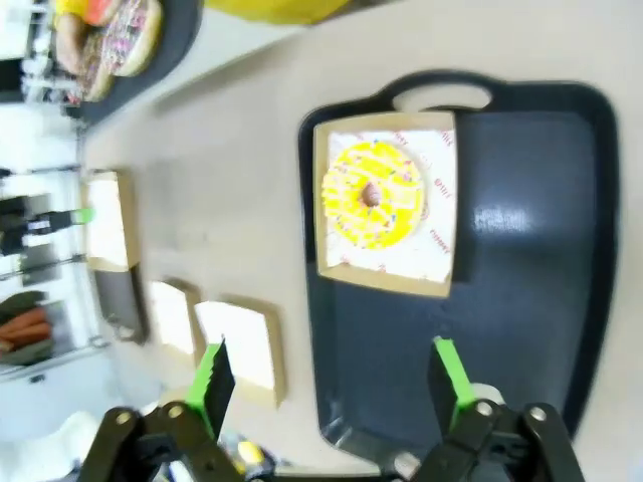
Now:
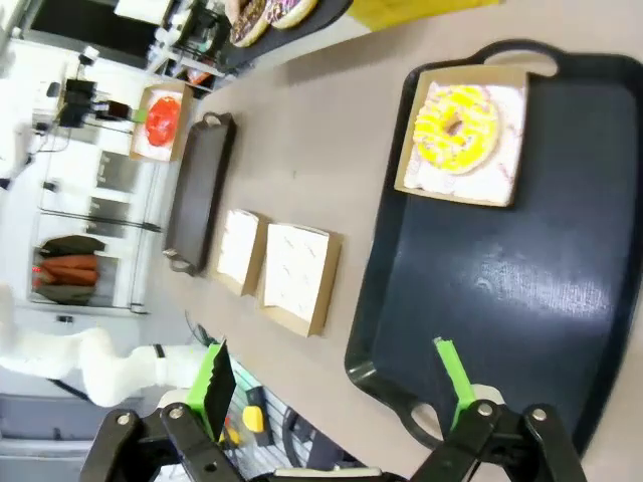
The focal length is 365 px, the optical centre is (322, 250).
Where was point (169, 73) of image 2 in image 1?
[47, 99]
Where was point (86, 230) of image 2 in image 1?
[23, 284]
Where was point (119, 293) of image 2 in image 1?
[75, 334]
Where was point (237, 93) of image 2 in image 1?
[117, 141]
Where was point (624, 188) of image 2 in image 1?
[580, 245]
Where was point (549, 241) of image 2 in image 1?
[499, 309]
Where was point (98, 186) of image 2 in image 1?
hidden
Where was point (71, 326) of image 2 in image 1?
[45, 383]
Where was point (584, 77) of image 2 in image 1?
[524, 107]
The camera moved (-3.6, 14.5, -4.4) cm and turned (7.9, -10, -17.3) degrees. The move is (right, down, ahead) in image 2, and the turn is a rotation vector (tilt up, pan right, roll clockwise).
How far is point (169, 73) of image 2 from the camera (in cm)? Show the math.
Match in image 1: (47, 99)
Lens distortion: too large to triangulate
Depth: about 320.6 cm
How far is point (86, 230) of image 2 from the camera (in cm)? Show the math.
Match in image 1: (23, 284)
Lens distortion: too large to triangulate
Depth: about 340.1 cm
